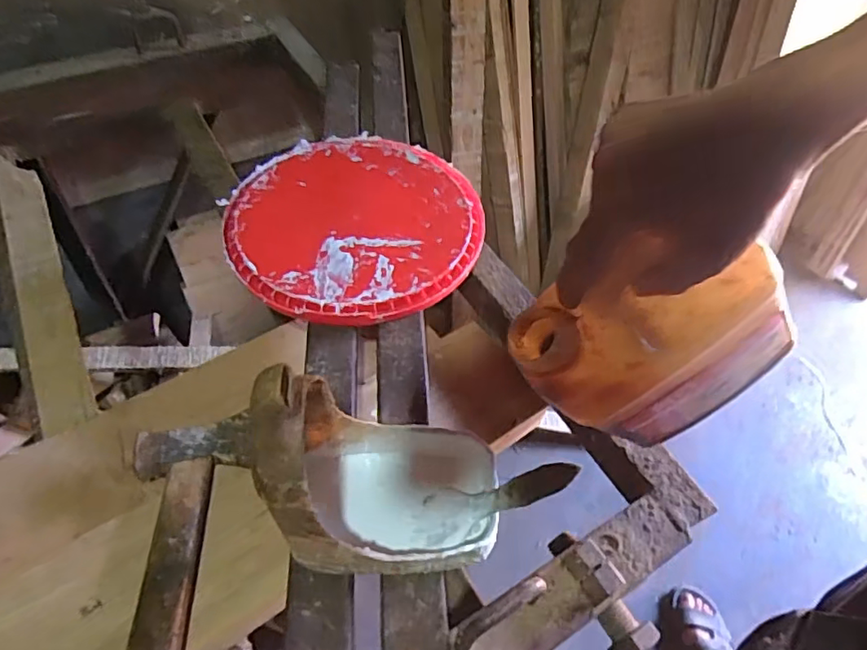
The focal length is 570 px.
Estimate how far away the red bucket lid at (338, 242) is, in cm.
65.2
